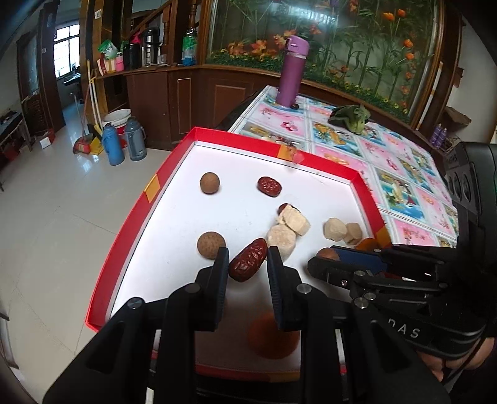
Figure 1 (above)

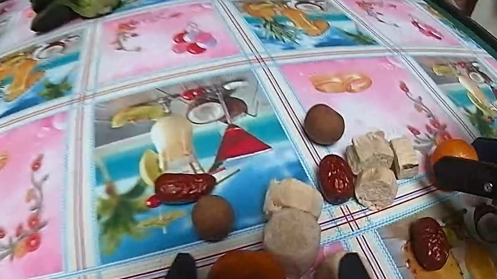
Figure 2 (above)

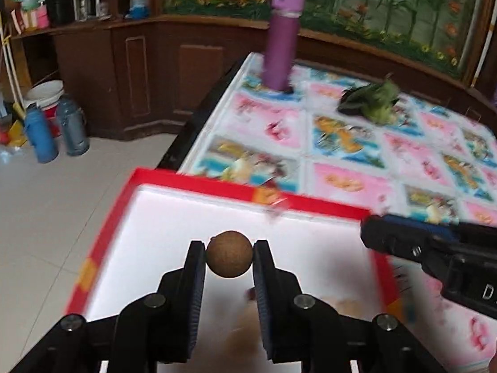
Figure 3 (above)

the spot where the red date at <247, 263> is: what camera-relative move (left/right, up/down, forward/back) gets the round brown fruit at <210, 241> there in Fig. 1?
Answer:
0.028 m right, 0.006 m down and 0.031 m back
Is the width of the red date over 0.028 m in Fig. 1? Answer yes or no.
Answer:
No
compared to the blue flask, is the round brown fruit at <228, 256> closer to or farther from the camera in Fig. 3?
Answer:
Closer
